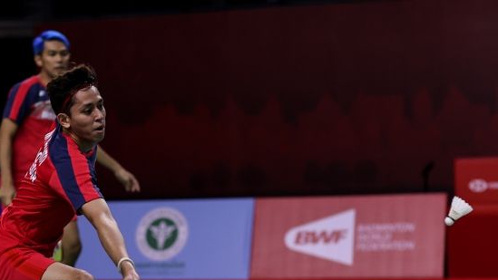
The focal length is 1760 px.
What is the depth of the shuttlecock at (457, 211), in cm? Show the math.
Edge pixels: (444, 223), (471, 205)
Physical size ≈ 14.3 cm
Size in the image = √((471 - 444)² + (223 - 205)²) = 32 px
Distance from the camera = focal length × physical size / size in the image = 1760 × 14.3 / 32 = 786.5 cm
